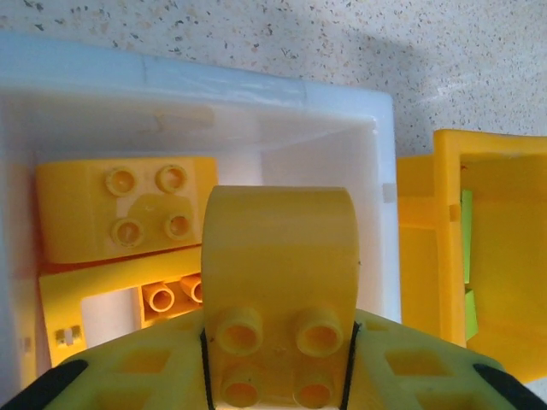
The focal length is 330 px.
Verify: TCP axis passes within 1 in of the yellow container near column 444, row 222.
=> no
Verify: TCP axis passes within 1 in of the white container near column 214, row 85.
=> no
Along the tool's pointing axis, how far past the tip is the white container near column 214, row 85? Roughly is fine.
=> about 2 cm
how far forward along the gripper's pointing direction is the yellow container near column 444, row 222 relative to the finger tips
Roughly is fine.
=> about 5 cm
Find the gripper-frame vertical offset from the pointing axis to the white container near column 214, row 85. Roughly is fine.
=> up: 6 cm
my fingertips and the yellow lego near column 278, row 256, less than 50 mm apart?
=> yes
